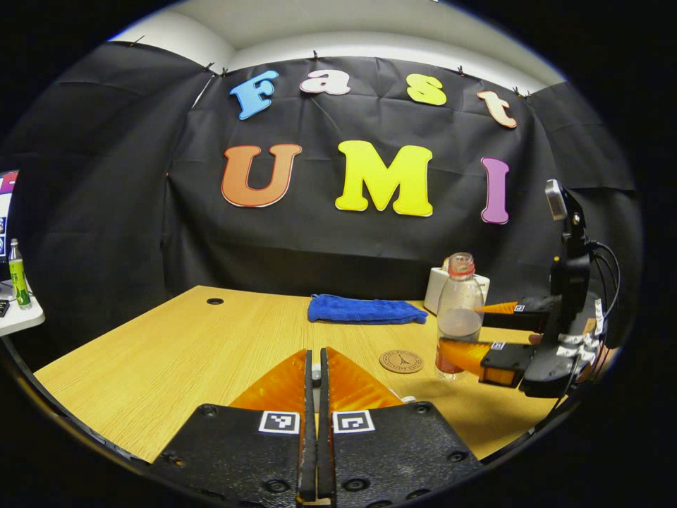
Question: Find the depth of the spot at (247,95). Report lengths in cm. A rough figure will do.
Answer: 75 centimetres

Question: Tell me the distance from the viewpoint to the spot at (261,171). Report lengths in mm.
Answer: 786 millimetres

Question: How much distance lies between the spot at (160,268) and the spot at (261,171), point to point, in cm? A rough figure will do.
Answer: 62 centimetres

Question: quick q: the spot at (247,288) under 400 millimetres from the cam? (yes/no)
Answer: No

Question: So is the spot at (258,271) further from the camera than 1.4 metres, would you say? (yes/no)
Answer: No

